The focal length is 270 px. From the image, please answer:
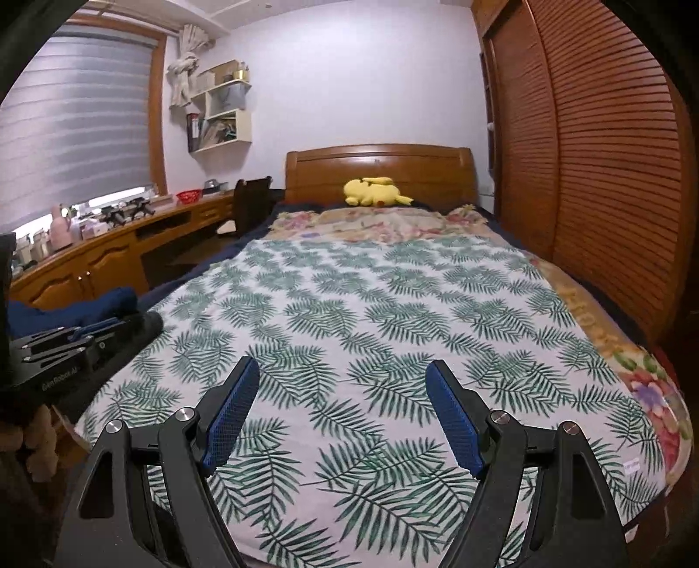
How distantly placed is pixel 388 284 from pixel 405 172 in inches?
55.32

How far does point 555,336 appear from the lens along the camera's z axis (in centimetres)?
43.6

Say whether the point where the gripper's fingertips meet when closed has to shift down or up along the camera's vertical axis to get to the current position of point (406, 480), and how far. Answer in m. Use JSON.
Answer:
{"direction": "down", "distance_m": 0.182}

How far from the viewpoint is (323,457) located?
0.29 metres

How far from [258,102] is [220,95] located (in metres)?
0.36

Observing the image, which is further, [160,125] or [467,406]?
[160,125]

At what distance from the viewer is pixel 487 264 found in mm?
768

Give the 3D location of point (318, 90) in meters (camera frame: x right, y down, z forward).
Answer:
(-0.192, -1.640, 1.756)

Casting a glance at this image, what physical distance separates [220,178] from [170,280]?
1.23 metres

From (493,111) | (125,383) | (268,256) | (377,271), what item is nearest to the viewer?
(125,383)

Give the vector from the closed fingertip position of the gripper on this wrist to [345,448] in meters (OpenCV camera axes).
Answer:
(0.004, 0.165, 0.171)

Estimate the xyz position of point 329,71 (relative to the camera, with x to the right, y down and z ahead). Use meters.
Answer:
(-0.102, -1.804, 1.670)

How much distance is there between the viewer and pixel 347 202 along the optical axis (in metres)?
1.75

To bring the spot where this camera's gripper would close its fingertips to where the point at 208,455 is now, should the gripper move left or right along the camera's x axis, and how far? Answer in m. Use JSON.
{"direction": "left", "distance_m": 0.042}

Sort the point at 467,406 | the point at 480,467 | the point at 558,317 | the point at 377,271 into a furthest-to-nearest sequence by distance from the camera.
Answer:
the point at 377,271
the point at 558,317
the point at 467,406
the point at 480,467

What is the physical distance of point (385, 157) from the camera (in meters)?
1.83

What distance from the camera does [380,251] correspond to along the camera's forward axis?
1.05m

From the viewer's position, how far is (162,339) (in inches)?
21.38

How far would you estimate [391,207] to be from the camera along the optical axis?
5.698 feet

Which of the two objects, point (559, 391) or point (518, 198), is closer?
point (559, 391)

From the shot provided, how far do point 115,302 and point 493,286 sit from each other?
955mm

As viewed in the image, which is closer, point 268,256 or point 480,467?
point 480,467

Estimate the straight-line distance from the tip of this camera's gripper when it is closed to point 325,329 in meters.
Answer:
0.47

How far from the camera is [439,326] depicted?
0.56m

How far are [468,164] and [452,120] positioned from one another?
0.39 meters

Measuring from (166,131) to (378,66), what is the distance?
1.81m

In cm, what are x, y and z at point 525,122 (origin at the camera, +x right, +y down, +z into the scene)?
(95.2, -86.5, 94.2)
